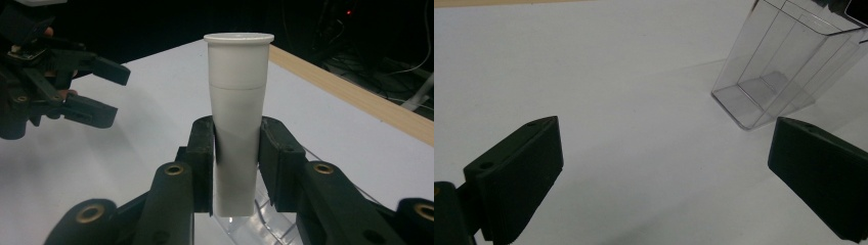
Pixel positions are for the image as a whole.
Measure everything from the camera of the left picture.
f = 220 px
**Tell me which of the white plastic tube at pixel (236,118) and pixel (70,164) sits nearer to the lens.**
The white plastic tube at pixel (236,118).

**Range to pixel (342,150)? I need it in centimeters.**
About 29.5 centimeters.

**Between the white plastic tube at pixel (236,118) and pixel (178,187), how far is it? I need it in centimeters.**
About 3.8 centimeters.

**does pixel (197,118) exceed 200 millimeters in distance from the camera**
Yep.

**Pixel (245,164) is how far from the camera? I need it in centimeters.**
About 9.8 centimeters.

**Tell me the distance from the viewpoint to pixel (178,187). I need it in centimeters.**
About 6.1 centimeters.

